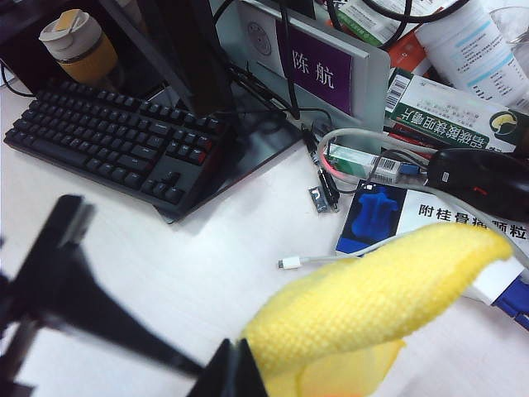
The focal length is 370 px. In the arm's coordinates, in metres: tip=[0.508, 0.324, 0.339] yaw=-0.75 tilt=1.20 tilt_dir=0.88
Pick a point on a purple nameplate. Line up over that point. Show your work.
Purple nameplate: pixel (321, 76)
Where the gripper would land: below the image
Gap right in the image ≈ 0.035 m
Gap up in the image ≈ 0.331 m
Image right, in the arm's axes = (cos(yaw), sin(yaw)) = (cos(-0.75), sin(-0.75)) = (0.732, -0.682)
Image up, in the arm's axes = (-sin(yaw), cos(yaw)) = (0.682, 0.732)
Move = gap right × image right + gap up × image up = 0.035 × (0.732, -0.682) + 0.331 × (0.682, 0.732) = (0.251, 0.218) m
New position = tip + move = (0.508, 0.324) + (0.251, 0.218) = (0.759, 0.542) m
Length of the move = √(0.251² + 0.218²) = 0.332 m
Lined up before the move (within 0.02 m)? 0.332 ≥ 0.02, so no
